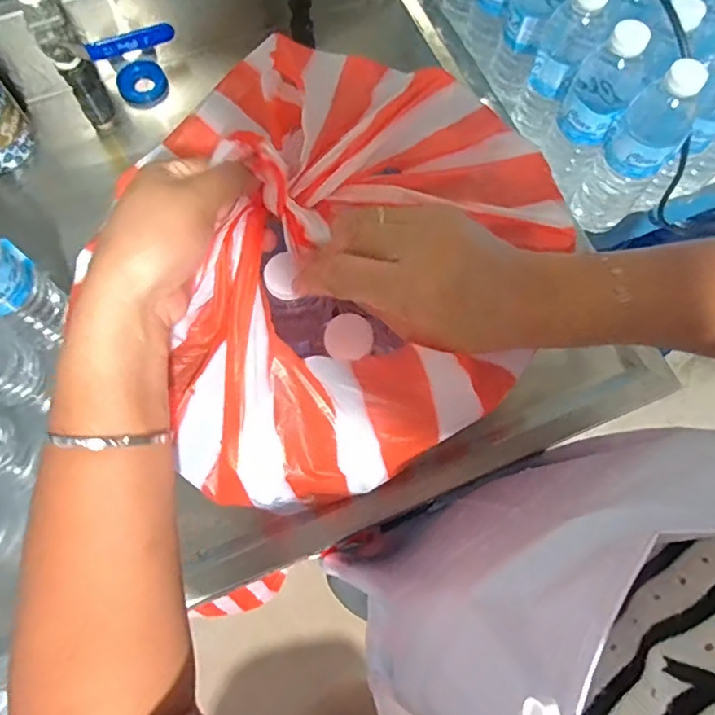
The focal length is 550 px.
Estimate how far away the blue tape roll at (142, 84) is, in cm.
65.8
